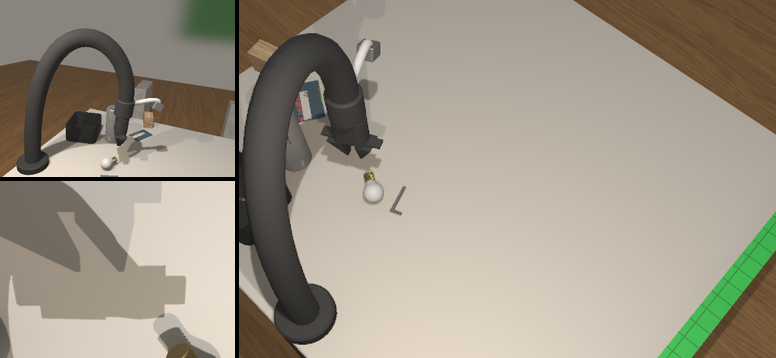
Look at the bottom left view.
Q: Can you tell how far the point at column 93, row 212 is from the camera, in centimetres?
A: 18.2 cm
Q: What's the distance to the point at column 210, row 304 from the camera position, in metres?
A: 0.193 m
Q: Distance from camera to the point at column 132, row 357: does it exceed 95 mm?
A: yes
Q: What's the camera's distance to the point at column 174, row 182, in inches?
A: 6.8 in
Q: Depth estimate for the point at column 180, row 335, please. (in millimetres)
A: 203 mm
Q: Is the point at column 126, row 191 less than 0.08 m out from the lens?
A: no
